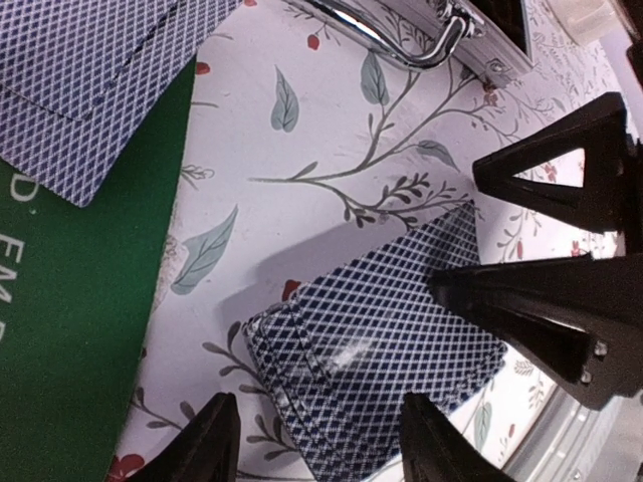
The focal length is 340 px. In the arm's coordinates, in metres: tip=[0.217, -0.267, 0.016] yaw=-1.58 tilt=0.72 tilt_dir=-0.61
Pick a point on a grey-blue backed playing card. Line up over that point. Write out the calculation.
Grey-blue backed playing card: at (360, 336)
Spot straight below the gripper: (319, 409)
Offset right in the picture ≈ 0.015 m
Offset up in the picture ≈ 0.021 m
Picture right, in the arm's axes = (cos(yaw), sin(yaw)) = (cos(-1.58), sin(-1.58)) = (-0.009, -1.000)
Picture up, in the arm's axes = (-sin(yaw), cos(yaw)) = (1.000, -0.009)
Move = offset right × picture right + offset up × picture up = 0.015 × (-0.009, -1.000) + 0.021 × (1.000, -0.009) = (0.021, -0.015) m
Target = tip + move = (0.217, -0.267) + (0.021, -0.015) = (0.238, -0.282) m
Length of the move = √(0.021² + (-0.015)²) = 0.026 m
Lined up already (within 0.02 m)? 0.026 ≥ 0.02, so no
